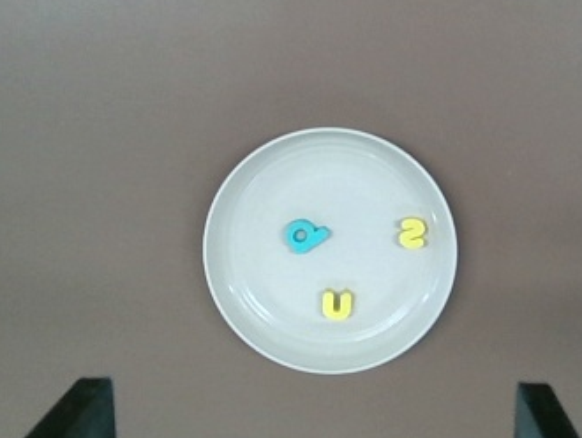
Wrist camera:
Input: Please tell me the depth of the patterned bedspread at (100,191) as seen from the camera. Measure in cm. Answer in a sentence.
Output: I don't see the patterned bedspread anywhere in the frame.
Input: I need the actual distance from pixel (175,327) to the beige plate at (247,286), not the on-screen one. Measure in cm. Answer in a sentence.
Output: The distance is about 8 cm.
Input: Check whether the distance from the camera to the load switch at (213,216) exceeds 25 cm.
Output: This photo doesn't show any load switch.
